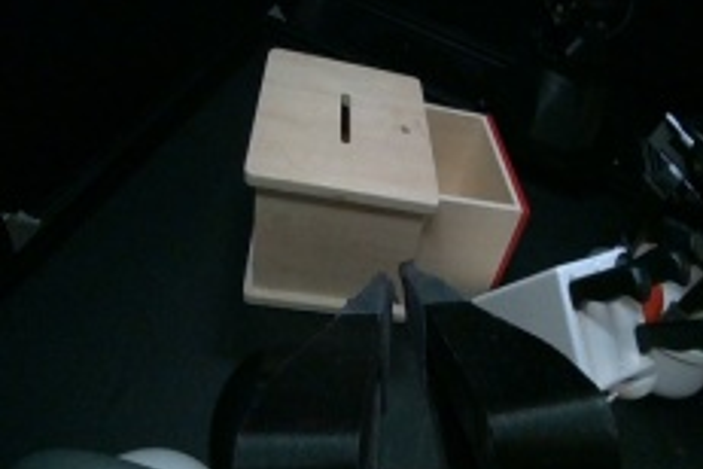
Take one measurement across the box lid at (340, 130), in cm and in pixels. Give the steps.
True span ≈ 13.4 cm
Endpoints: (256, 116), (430, 145)
Span in pixels = √((430 - 256)² + (145 - 116)²) = 176 px
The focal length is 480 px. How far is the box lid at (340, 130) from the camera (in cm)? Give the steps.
Depth = focal length × true span / span in pixels = 480 × 13.4 / 176 = 36.5 cm
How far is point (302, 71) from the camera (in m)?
0.401
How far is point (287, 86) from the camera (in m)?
0.385
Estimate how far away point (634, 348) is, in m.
0.315
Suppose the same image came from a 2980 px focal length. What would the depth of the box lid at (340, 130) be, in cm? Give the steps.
Depth = focal length × true span / span in pixels = 2980 × 13.4 / 176 = 226.9 cm
